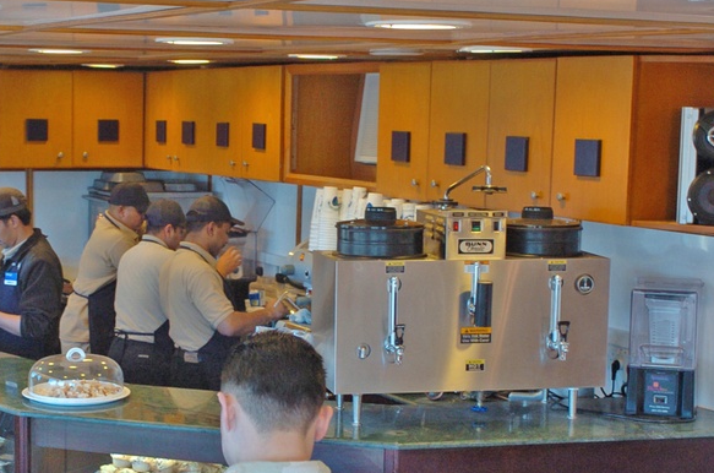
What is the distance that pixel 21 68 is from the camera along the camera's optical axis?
8174 mm

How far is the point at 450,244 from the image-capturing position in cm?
413

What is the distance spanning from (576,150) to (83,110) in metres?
4.54

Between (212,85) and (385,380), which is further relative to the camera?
(212,85)

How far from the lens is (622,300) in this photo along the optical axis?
5.19 meters

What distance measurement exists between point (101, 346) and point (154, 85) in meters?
2.85

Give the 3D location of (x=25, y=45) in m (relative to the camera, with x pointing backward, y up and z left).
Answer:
(-4.95, 0.76, 1.31)

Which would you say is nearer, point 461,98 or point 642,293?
point 642,293

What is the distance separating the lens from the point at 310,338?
4.26m

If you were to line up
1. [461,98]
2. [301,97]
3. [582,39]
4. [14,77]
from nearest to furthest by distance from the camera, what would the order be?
1. [582,39]
2. [461,98]
3. [301,97]
4. [14,77]

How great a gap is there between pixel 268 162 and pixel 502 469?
3417 mm

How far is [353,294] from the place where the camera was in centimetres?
400

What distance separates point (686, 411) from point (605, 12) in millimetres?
2070

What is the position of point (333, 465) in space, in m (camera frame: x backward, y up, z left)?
(-3.92, -0.71, 0.07)

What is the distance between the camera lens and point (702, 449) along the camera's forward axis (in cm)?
432

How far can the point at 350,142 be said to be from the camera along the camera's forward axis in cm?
705

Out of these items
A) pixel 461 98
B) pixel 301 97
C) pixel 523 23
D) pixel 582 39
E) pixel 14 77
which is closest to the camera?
pixel 523 23

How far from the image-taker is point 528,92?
16.6 feet

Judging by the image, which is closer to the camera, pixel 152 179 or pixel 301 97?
pixel 301 97

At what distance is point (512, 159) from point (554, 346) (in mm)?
1145

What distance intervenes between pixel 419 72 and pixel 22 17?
2.83 m

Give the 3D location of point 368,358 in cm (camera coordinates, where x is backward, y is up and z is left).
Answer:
(-403, -39, -3)

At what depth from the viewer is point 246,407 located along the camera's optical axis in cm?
234
